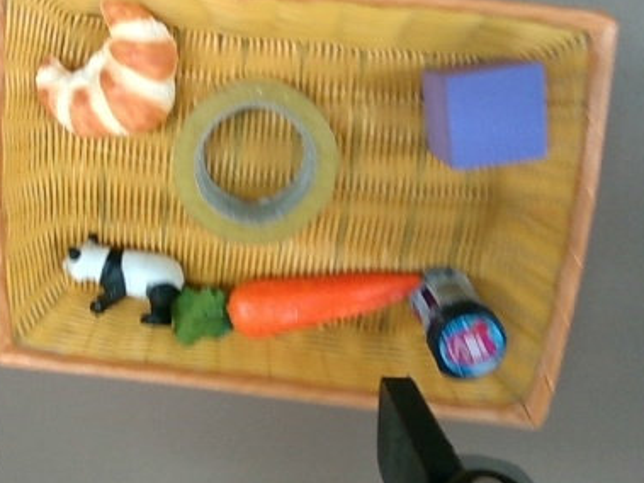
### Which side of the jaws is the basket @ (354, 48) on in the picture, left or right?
right

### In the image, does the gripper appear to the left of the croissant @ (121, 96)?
no

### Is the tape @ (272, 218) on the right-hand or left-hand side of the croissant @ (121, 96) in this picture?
right

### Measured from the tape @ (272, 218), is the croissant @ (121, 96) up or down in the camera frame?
up

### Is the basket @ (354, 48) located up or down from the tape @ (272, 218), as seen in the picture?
up

